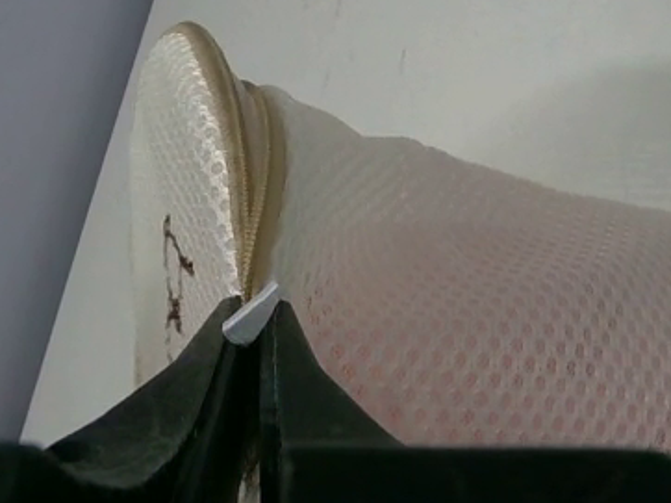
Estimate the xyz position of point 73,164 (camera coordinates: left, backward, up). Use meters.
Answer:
(0.261, -0.704, 0.087)

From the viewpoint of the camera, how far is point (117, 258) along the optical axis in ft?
2.00

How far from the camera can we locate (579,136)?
32.0cm

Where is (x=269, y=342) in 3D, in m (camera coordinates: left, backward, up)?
(0.011, -0.118, -0.015)

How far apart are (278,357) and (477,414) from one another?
0.168 feet

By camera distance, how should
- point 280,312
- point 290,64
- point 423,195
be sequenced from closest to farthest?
point 280,312
point 423,195
point 290,64

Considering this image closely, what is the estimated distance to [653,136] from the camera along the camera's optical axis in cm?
29.6

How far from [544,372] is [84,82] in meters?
0.66

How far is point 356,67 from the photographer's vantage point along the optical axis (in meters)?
0.45

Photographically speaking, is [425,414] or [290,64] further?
[290,64]

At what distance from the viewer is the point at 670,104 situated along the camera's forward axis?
294 millimetres

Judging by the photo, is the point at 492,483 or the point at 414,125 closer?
the point at 492,483

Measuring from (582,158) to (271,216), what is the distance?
0.21 metres

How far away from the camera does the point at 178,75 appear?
184 millimetres

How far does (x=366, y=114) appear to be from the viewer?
42.7cm

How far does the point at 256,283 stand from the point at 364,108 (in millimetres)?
308

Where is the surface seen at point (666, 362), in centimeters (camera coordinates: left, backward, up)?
(-7.1, -16.2, -2.4)

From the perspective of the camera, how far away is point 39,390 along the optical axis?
65.1cm

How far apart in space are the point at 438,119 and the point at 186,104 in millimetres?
228

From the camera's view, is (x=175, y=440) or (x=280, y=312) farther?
(x=280, y=312)

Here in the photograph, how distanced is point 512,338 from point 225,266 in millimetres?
60

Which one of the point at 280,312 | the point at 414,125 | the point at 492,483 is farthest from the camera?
the point at 414,125

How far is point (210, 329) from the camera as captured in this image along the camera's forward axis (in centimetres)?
12.4
